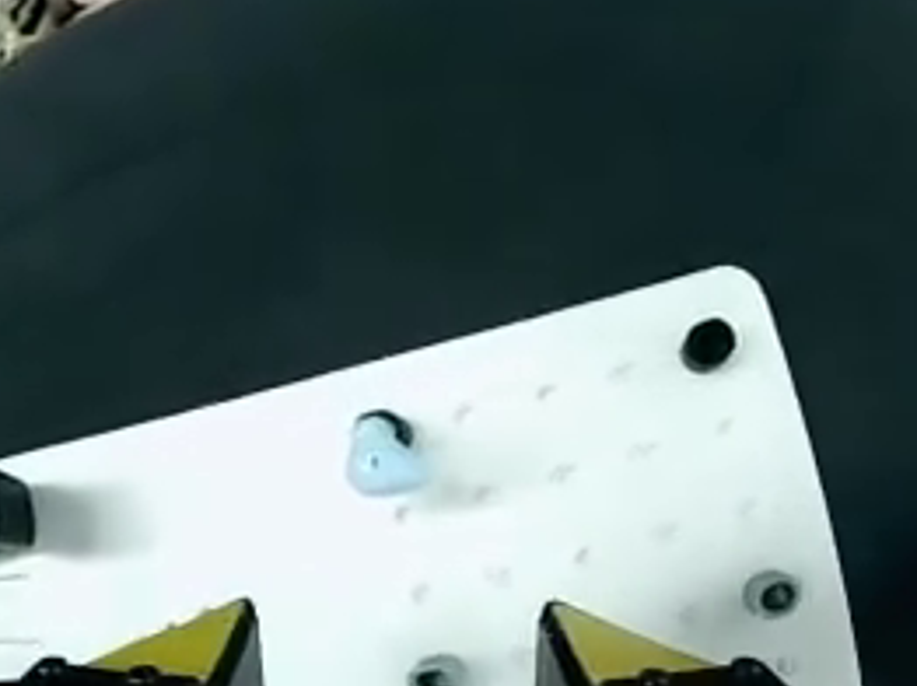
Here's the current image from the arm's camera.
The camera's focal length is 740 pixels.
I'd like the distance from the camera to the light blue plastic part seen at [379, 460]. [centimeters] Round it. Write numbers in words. fifteen centimetres
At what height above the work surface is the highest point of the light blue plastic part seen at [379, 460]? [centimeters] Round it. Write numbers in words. four centimetres
